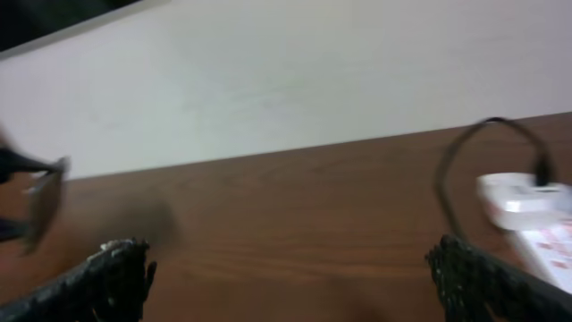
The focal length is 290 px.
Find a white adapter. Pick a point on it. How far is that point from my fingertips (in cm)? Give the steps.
Where the fingertips would meet: at (282, 266), depth ≈ 9.5 cm
White adapter: at (525, 207), depth ≈ 28.9 cm
Forward = object depth - fingertip depth = 28.9 - 9.5 = 19.4 cm
Right of the fingertips ≈ 24.3 cm
Down from the fingertips ≈ 1.3 cm
Straight-line distance = sqrt(forward^2 + right^2 + down^2) = sqrt(19.4^2 + 24.3^2 + 1.3^2) = 31.1 cm
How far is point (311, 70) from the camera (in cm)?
57.5
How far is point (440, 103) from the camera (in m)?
0.554
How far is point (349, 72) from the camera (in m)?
0.561
